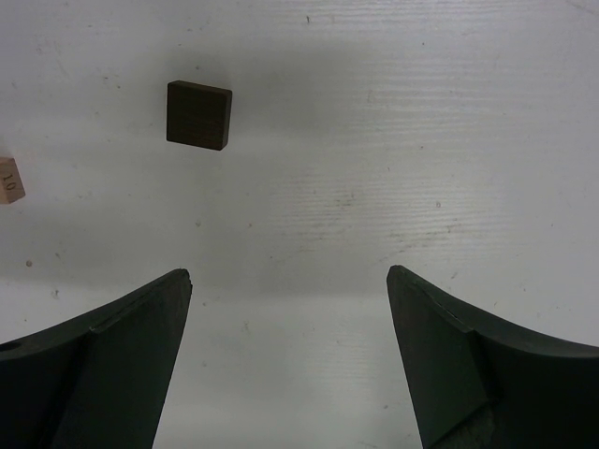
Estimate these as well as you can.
Query: Depth to the pale H-stamped cube located at (x=11, y=186), please.
1) 9 inches
2) 4 inches
Result: 1
Query: Give me the direct distance from the pale H-stamped cube located at (x=11, y=186) to the dark brown cube located at (x=198, y=109).
1) 10 inches
2) 5 inches
Result: 2
Query: How about the dark brown cube located at (x=198, y=109), does it exceed 0.5 inches across?
1) No
2) Yes
Result: 2
